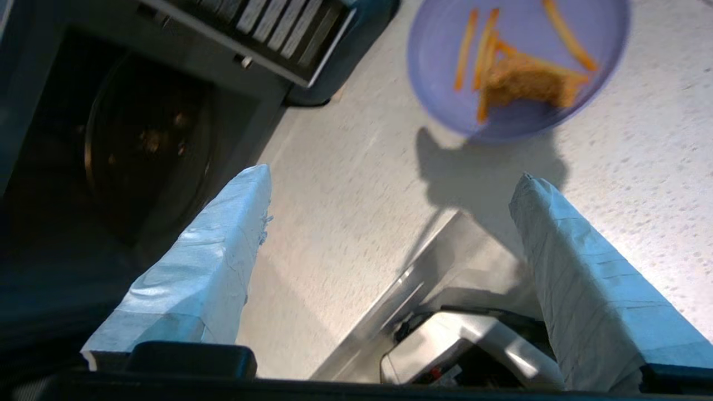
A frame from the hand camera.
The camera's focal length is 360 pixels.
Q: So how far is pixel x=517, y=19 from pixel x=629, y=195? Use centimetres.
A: Roughly 20.0 cm
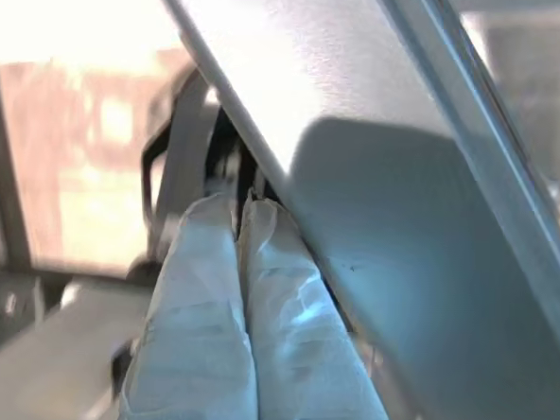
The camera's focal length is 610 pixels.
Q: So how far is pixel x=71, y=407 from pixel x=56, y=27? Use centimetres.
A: Roughly 23.4 cm
